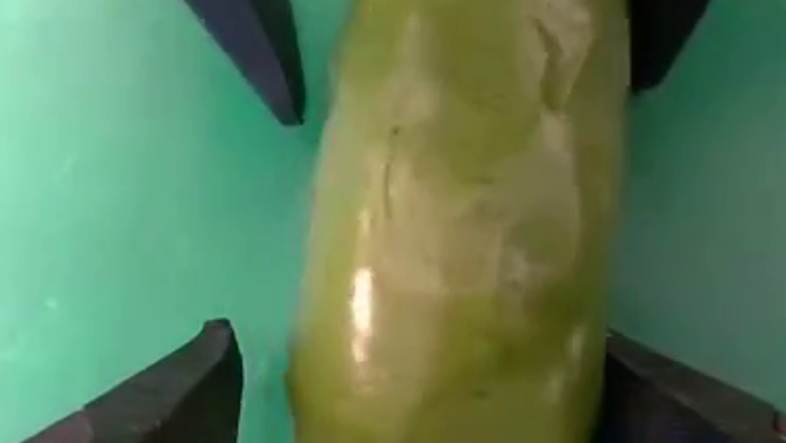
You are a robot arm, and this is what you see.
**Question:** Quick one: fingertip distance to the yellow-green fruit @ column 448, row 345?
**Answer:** 1.2in.

